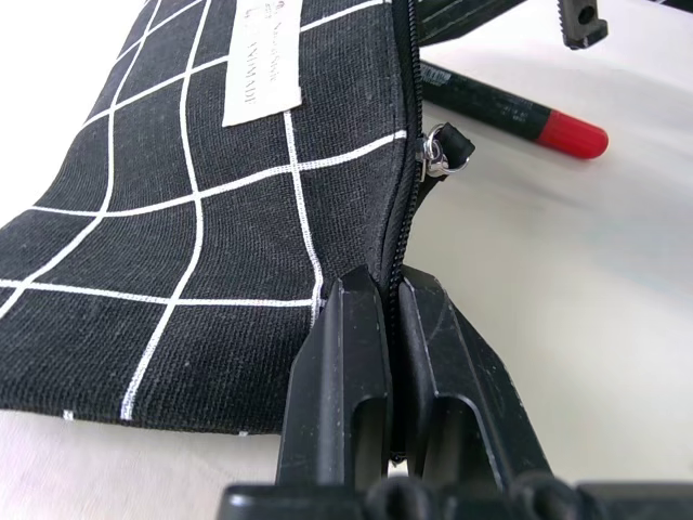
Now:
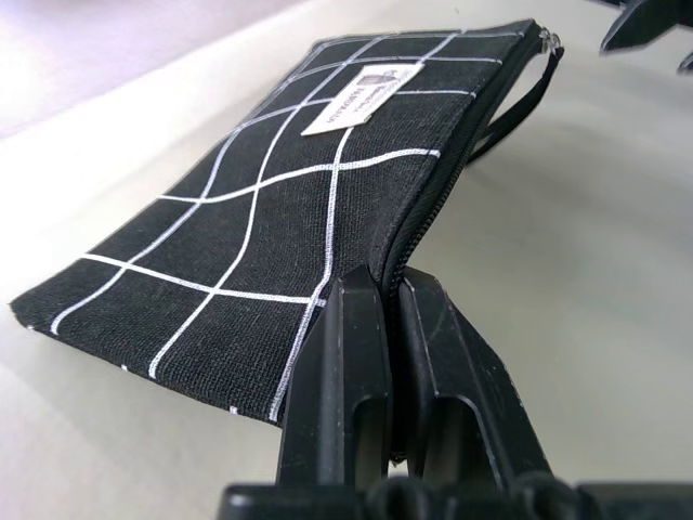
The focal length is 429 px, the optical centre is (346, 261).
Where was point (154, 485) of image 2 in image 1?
hidden
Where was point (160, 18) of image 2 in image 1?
out of view
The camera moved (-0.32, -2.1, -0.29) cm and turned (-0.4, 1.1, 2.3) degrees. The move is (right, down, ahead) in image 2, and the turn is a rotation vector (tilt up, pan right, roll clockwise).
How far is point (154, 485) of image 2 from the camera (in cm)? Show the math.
Same point in image 1: hidden, so can't triangulate
Depth by eye ~ 12.1 cm
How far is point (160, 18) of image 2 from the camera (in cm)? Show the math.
Same point in image 1: out of view, so can't triangulate
Depth by eye ~ 30.9 cm
